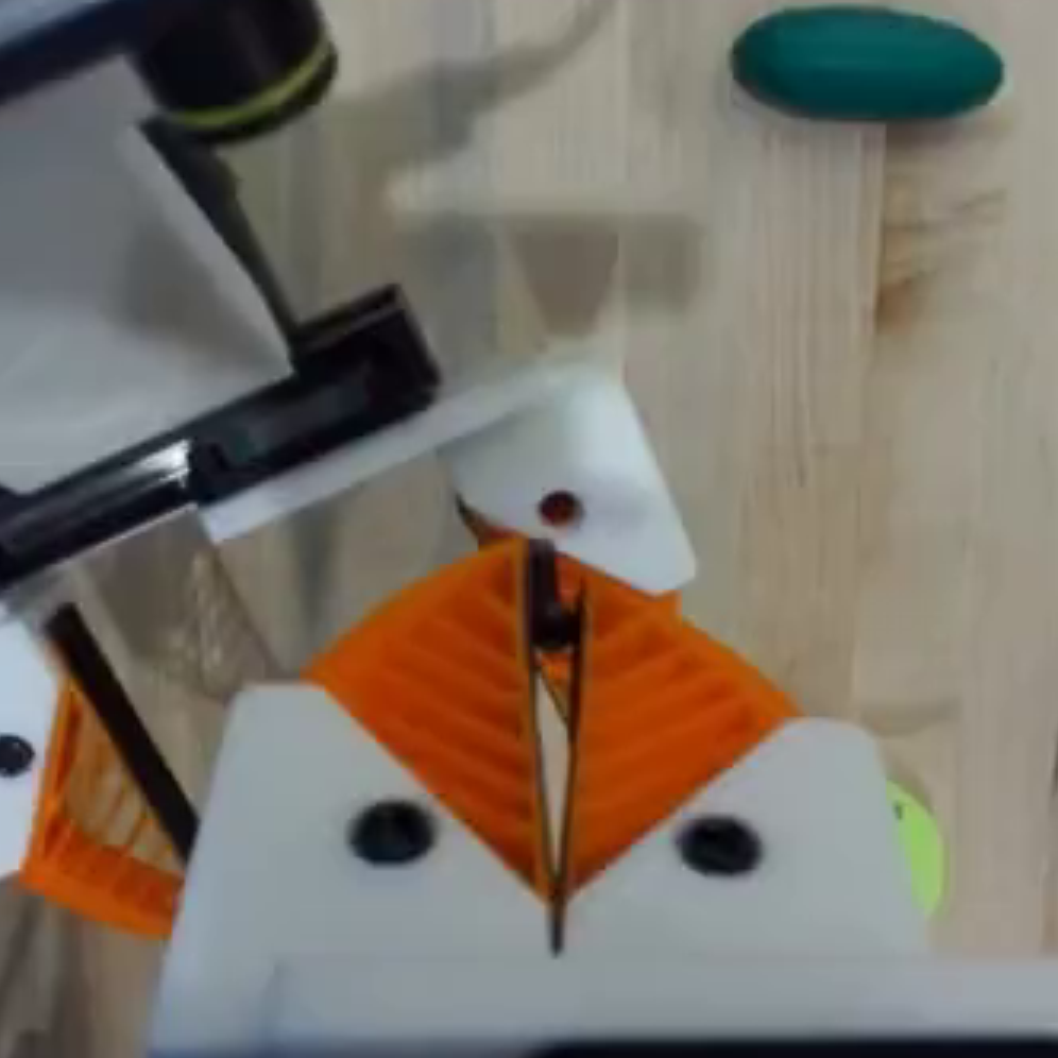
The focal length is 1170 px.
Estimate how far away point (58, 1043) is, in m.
0.466
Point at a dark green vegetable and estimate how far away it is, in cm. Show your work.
Location: (839, 62)
Opposite edges: (731, 63), (999, 63)
Apparent span = 999 - 731 = 268 px
Real span ~ 8.7 cm
Depth = focal length * real span / apparent span = 1170 * 8.7 / 268 = 38.0 cm
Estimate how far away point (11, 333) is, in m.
0.164
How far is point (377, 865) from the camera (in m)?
0.136
